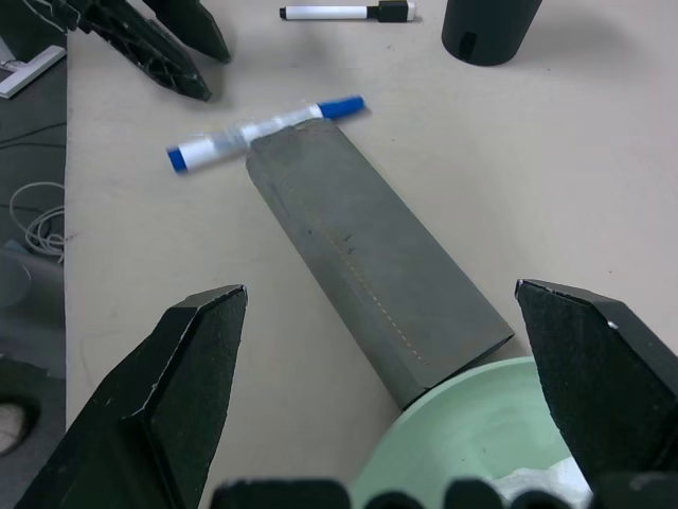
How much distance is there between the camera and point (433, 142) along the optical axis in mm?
222

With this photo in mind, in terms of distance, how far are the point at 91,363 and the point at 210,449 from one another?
10.5cm

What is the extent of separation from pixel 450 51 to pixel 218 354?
250 mm

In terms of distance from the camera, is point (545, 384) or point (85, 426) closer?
point (85, 426)

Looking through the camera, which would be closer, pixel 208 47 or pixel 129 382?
pixel 129 382

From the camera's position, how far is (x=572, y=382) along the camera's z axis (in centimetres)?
7.4

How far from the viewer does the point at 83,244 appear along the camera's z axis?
0.184 metres

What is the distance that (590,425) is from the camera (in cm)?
7.0

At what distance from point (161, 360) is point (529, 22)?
27.1 cm

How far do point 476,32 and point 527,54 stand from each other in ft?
0.154

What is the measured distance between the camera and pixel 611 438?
6.5cm

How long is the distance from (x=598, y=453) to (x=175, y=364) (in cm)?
6.9

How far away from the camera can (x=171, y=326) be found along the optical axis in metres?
0.069

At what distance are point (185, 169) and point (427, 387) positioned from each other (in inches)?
6.05

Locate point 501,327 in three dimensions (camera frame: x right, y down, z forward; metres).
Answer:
(0.057, 0.024, 0.141)

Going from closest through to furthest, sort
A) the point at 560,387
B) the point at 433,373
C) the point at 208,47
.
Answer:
the point at 560,387 < the point at 433,373 < the point at 208,47

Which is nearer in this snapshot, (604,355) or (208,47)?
(604,355)

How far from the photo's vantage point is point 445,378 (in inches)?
5.09

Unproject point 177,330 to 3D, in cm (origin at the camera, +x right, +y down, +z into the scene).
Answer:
(-2.5, 1.2, 6.7)

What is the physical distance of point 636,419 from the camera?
0.199ft

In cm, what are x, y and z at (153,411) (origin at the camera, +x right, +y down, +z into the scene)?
(-2.4, 2.1, 5.5)

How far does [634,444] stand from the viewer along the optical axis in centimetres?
6.1

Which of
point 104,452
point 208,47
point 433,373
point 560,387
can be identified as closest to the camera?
point 104,452
